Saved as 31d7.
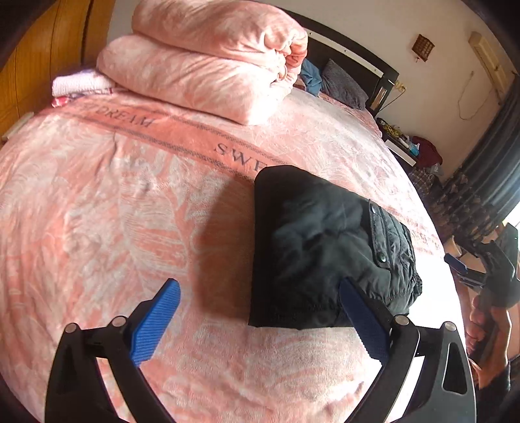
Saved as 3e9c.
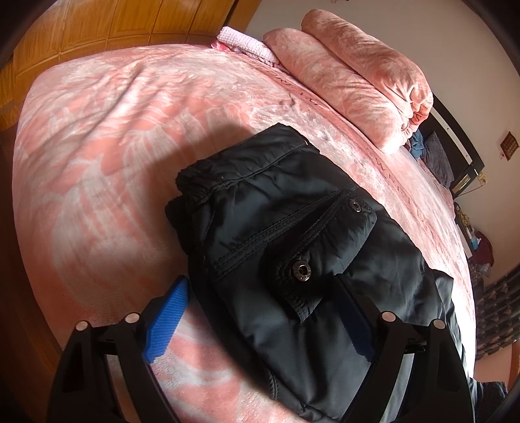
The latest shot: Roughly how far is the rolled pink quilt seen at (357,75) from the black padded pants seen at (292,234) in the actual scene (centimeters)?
66.9 centimeters
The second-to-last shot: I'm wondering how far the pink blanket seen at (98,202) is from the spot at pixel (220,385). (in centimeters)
29.8 centimeters
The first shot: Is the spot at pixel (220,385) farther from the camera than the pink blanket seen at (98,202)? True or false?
false
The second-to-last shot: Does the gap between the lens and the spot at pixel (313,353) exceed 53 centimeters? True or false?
false
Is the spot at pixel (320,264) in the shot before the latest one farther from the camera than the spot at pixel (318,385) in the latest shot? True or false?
true
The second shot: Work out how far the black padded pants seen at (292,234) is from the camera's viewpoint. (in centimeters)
12.1 centimeters
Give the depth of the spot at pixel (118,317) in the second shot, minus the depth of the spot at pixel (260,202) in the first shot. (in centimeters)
-20.2 centimeters
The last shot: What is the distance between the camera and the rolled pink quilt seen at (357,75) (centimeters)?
46.5 centimeters
